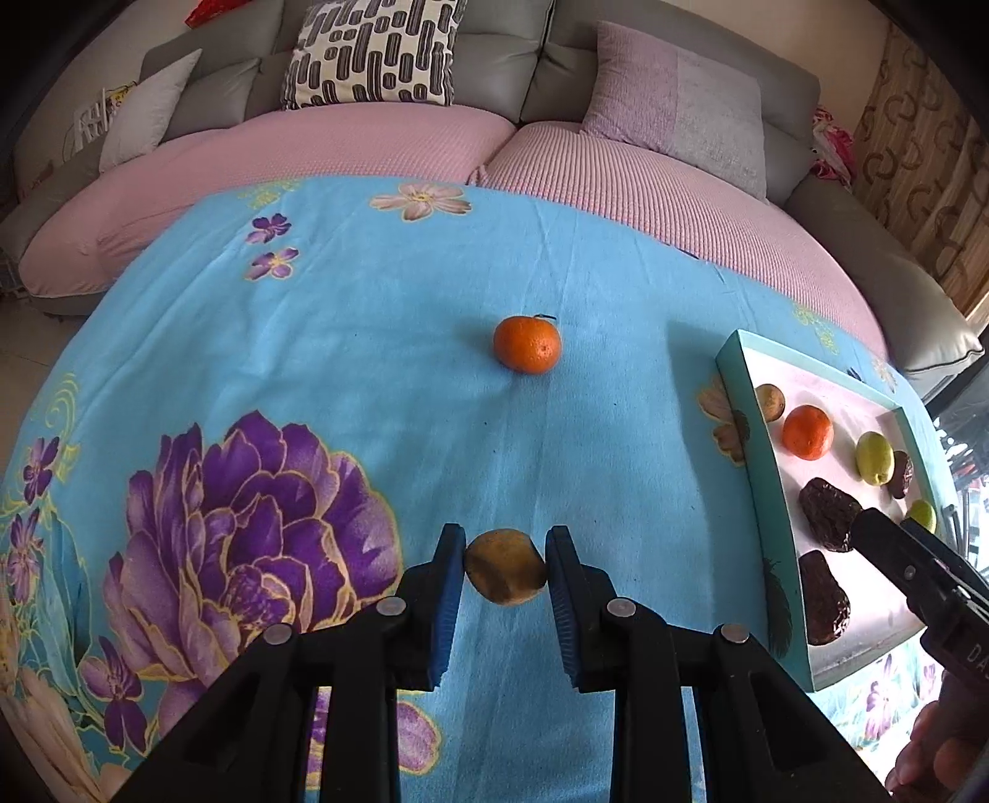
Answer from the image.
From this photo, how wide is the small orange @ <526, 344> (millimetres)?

Around 35 millimetres.

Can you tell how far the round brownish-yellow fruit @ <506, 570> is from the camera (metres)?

Around 0.103 metres.

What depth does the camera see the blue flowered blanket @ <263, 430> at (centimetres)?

Around 15.8 centimetres.

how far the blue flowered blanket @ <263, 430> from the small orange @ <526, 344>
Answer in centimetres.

Around 13.8 centimetres.

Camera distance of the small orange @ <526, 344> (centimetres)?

Around 18.5 centimetres.

